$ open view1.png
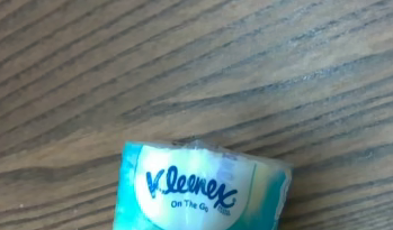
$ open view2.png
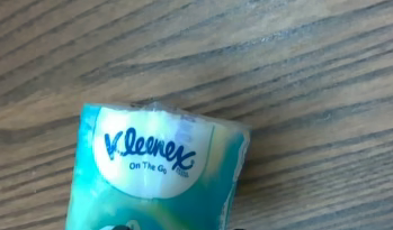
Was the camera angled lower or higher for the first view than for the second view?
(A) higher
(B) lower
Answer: (A) higher
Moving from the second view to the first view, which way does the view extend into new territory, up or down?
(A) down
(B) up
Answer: (B) up
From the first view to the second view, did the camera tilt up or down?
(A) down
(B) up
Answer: (A) down
